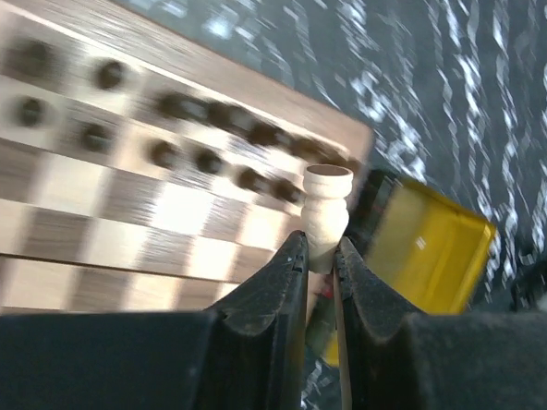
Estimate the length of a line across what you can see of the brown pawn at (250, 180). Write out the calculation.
Real size ≈ 2.5 cm
Edge pixels: (239, 175), (270, 190)
Size in the image = √((270 − 239)² + (190 − 175)²) = 34 px
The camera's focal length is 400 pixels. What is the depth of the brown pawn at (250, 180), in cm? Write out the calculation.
Distance from the camera = focal length × real size / size in the image = 400 × 2.5 / 34 = 29.4 cm
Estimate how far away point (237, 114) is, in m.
0.258
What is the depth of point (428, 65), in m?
0.378
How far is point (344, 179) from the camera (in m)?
0.128
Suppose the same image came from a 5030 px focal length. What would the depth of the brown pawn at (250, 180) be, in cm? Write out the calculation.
Distance from the camera = focal length × real size / size in the image = 5030 × 2.5 / 34 = 369.9 cm
